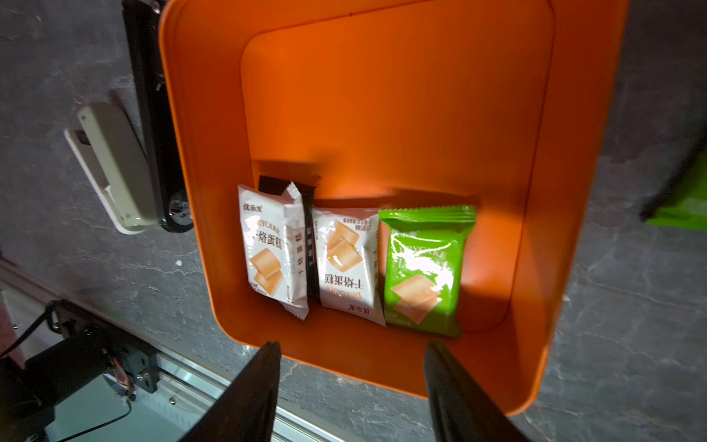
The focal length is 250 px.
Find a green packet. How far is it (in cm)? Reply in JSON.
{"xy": [431, 232], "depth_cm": 14.5}
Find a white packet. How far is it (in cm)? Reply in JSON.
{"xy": [271, 214], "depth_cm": 15.9}
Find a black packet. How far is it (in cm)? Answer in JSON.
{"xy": [271, 186], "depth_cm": 18.6}
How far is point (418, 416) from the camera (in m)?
0.207
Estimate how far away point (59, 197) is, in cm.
30.3
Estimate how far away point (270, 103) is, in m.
0.174
